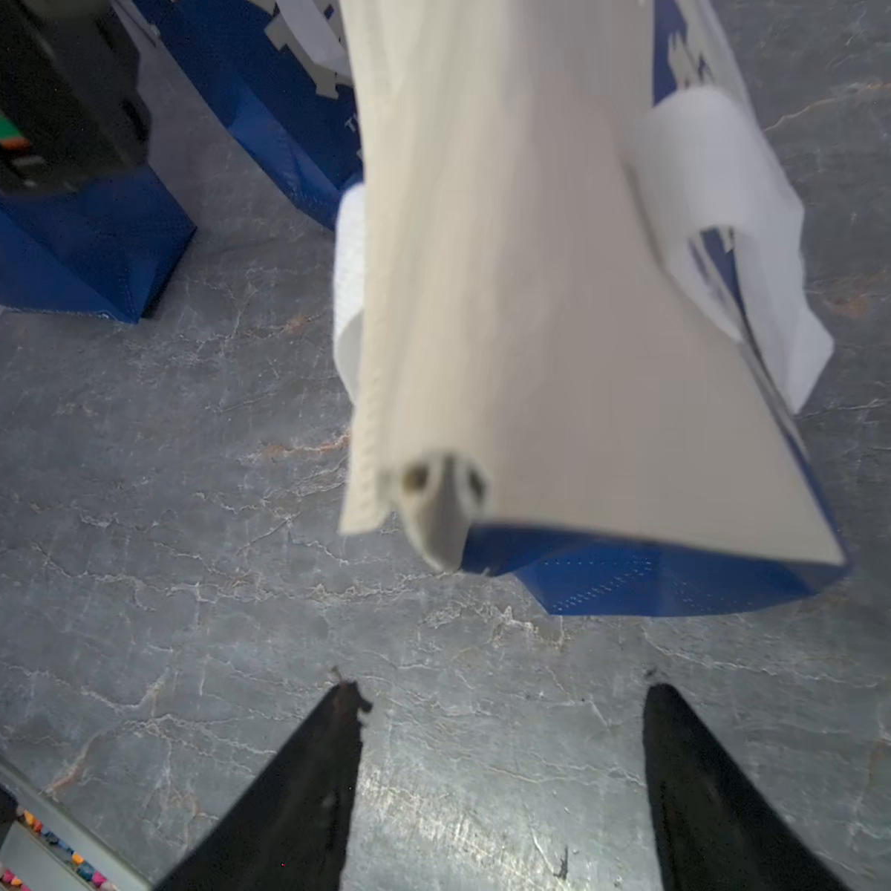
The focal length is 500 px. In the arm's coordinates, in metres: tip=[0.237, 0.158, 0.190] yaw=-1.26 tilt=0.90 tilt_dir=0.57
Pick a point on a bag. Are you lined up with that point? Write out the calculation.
Bag: at (263, 60)
Where the gripper would land if lowered straight down: (607, 679)
Offset right in the picture ~ -0.135 m
Offset up in the picture ~ 0.270 m
Picture right, in the arm's axes = (cos(yaw), sin(yaw)) = (cos(-1.26), sin(-1.26)) = (0.306, -0.952)
Picture up, in the arm's axes = (-sin(yaw), cos(yaw)) = (0.952, 0.306)
Move = offset right * picture right + offset up * picture up = -0.135 * (0.306, -0.952) + 0.270 * (0.952, 0.306) = (0.216, 0.211) m
Target = tip + move = (0.237, 0.158) + (0.216, 0.211) = (0.453, 0.369) m
Distance to move = sqrt(0.216**2 + 0.211**2) = 0.302 m
Lined up (within 0.02 m)? 0.302 >= 0.02, so no
